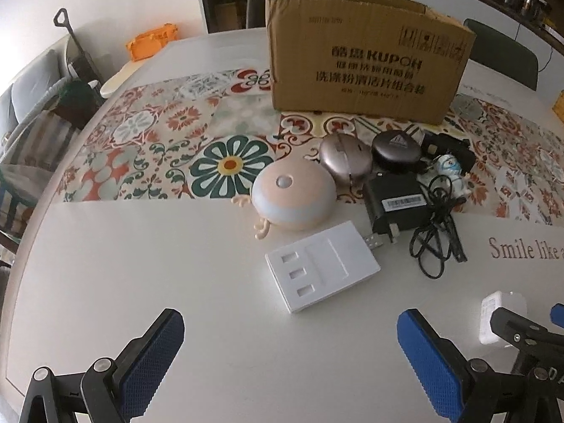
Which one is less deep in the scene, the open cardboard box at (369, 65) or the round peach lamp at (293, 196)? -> round peach lamp
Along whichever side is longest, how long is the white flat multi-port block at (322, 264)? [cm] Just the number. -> 7.5
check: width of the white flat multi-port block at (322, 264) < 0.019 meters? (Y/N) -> N.
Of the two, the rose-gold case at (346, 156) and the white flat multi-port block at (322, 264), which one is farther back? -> rose-gold case
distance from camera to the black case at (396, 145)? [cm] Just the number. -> 23.2
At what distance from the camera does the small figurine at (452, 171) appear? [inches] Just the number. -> 8.9
